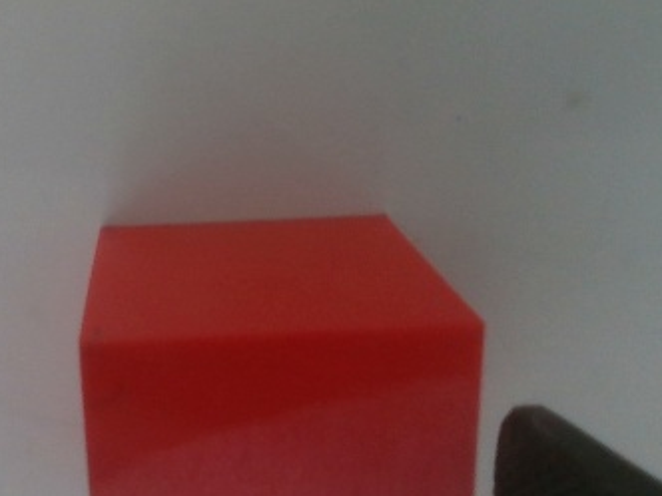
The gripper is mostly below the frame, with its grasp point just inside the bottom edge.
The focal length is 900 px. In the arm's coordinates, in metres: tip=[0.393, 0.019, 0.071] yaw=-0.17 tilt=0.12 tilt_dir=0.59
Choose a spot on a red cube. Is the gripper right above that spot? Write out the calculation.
Red cube: pixel (282, 409)
Where the gripper would land: (228, 493)
Gap right in the picture ≈ 0.007 m
Gap up in the picture ≈ 0.011 m
Picture right, in the arm's axes = (cos(yaw), sin(yaw)) = (cos(-0.17), sin(-0.17)) = (0.986, -0.169)
Picture up, in the arm's axes = (-sin(yaw), cos(yaw)) = (0.169, 0.986)
Move = gap right × picture right + gap up × picture up = 0.007 × (0.986, -0.169) + 0.011 × (0.169, 0.986) = (0.009, 0.010) m
Goal = tip + move = (0.393, 0.019) + (0.009, 0.010) = (0.402, 0.029) m
Length of the move = √(0.009² + 0.010²) = 0.013 m
Lined up (within 0.02 m)? 0.013 < 0.02, so yes
